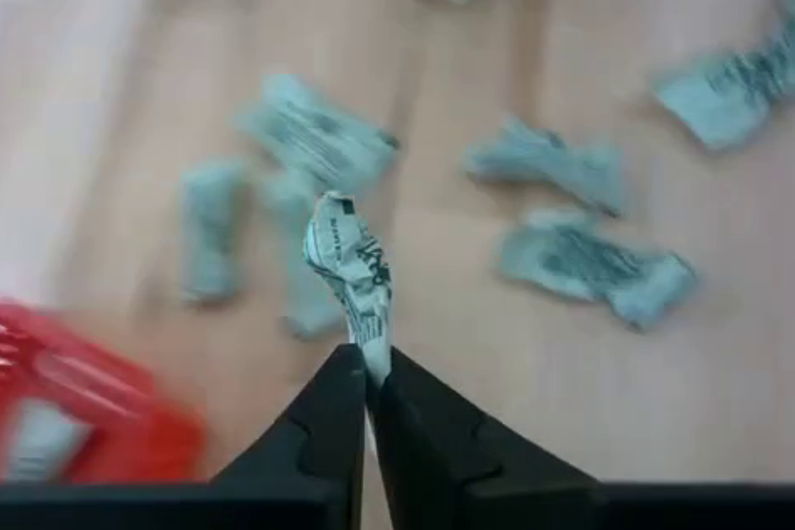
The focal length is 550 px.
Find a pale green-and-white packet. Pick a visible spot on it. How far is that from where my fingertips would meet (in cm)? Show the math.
Where the fingertips would meet: at (369, 369), depth: about 11.0 cm
Pale green-and-white packet: at (342, 249), depth: about 10.9 cm
Forward = object depth - fingertip depth = 10.9 - 11.0 = -0.1 cm
Right of the fingertips: about -0.6 cm
Down from the fingertips: about -2.4 cm
Distance = sqrt(forward^2 + right^2 + down^2) = sqrt((-0.1)^2 + (-0.6)^2 + (-2.4)^2) = 2.5 cm
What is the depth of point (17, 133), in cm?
25.6
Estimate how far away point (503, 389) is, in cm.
16.0
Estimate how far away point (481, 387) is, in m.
0.161
